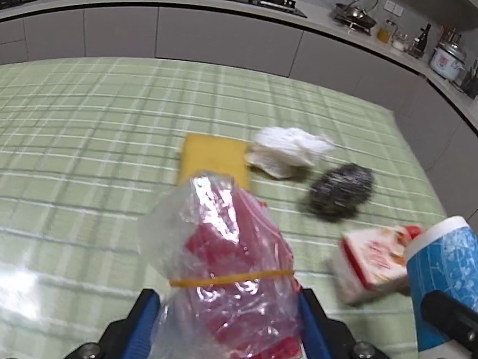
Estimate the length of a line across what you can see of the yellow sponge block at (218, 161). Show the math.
Physical size ≈ 6.1 cm
Edge pixels: (180, 157), (246, 165)
Apparent size = √((246 - 180)² + (165 - 157)²) = 66 px
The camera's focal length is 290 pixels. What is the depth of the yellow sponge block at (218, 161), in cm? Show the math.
Distance from the camera = focal length · physical size / apparent size = 290 · 6.1 / 66 = 26.8 cm
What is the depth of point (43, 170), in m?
0.248
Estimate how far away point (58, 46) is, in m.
1.248
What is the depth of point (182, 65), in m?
0.426
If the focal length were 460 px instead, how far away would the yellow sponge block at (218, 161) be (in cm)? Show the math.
Distance from the camera = focal length · physical size / apparent size = 460 · 6.1 / 66 = 42.5 cm
